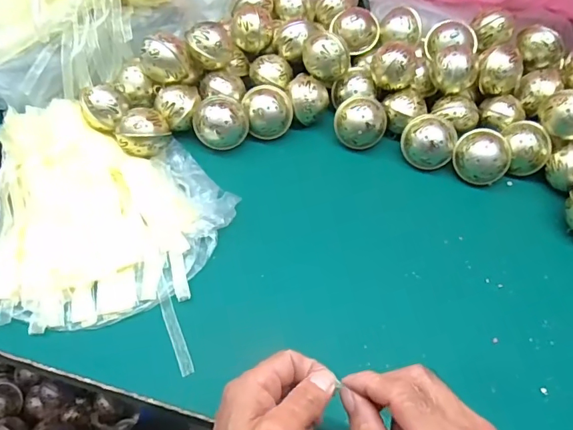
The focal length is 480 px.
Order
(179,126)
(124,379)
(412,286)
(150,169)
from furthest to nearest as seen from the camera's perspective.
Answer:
1. (179,126)
2. (150,169)
3. (412,286)
4. (124,379)

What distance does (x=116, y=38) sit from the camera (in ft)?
2.025

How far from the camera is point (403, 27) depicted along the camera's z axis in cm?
66.1

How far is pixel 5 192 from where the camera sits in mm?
500

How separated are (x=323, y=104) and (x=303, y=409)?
0.423m

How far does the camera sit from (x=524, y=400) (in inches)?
16.75

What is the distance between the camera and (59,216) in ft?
1.621

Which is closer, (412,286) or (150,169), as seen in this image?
(412,286)

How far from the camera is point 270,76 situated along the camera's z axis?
64.9cm

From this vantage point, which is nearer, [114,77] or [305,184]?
[305,184]

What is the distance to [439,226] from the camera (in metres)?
0.541

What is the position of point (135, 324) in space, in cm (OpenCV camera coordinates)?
(-14.0, 10.2, 45.2)

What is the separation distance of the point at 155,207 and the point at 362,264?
22.6 centimetres

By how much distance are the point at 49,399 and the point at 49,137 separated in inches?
20.11

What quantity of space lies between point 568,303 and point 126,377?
44.0cm

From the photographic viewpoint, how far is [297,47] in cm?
65.3

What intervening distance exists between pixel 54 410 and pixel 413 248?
68.9 cm

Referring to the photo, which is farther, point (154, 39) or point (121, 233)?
point (154, 39)

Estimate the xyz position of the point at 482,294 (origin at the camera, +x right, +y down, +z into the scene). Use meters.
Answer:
(0.199, 0.081, 0.491)

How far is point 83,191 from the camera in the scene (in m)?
0.517

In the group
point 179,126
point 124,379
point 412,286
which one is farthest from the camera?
point 179,126

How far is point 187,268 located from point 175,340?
7.3 centimetres

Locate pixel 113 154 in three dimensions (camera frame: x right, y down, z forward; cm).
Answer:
(-19.9, -6.9, 55.5)
